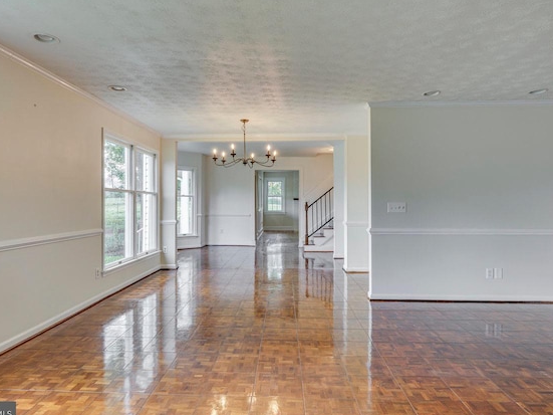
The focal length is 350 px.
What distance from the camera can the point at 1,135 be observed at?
2.68 meters

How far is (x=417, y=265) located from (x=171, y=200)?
4169 mm

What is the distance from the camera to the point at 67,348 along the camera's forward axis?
2.81 meters

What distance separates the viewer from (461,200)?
427 centimetres

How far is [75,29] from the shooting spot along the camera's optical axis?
2420mm

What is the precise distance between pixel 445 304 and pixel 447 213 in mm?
1070

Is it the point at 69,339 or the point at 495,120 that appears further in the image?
the point at 495,120

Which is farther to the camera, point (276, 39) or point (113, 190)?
point (113, 190)

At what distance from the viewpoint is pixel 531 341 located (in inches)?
120

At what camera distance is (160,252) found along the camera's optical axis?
617 cm

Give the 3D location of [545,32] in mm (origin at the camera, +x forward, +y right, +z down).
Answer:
(2543, 1894, -1231)

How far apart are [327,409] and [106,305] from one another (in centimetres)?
300

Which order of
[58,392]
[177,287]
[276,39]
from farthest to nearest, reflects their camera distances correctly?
[177,287], [276,39], [58,392]

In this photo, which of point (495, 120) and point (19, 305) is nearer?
point (19, 305)

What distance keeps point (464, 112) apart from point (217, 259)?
5.21 metres

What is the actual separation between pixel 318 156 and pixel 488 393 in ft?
26.1

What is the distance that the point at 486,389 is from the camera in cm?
224

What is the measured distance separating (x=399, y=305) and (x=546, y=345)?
139cm

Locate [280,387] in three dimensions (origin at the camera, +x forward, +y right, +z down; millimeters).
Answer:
(2235, 24, 1140)

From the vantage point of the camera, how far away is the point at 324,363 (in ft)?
8.50

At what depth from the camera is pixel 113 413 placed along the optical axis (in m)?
1.94

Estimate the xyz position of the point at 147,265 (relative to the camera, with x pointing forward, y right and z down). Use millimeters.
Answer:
(5628, -2088, 937)

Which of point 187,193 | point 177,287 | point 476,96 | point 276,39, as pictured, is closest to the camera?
point 276,39
